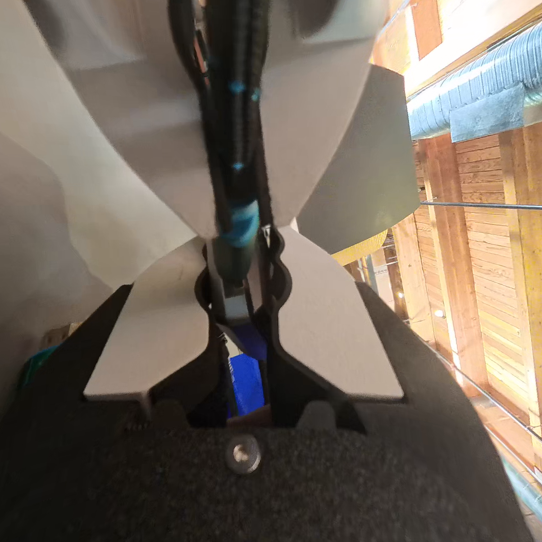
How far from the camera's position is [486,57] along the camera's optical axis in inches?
85.37

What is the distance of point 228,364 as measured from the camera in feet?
1.073

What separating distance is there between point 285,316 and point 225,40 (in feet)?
0.210

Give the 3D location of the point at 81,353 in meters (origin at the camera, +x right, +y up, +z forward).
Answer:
(-0.046, -0.020, 0.067)

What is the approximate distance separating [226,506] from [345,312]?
0.055 meters

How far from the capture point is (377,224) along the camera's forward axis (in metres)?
0.531

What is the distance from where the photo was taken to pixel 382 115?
0.549 metres

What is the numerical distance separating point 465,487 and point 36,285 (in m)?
0.135

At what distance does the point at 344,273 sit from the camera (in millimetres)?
101

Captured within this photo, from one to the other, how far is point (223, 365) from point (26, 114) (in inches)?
9.28

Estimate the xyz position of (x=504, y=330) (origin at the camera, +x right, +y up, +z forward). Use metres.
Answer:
(2.976, -0.746, 4.096)

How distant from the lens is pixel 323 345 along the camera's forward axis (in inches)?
2.98

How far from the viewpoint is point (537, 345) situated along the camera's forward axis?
127.05 inches

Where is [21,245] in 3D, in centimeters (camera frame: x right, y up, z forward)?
(-9.3, 1.0, 10.0)

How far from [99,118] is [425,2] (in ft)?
16.437

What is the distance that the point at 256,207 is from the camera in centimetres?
5.8

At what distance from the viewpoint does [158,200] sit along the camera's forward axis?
0.268 m

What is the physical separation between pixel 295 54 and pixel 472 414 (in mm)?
76
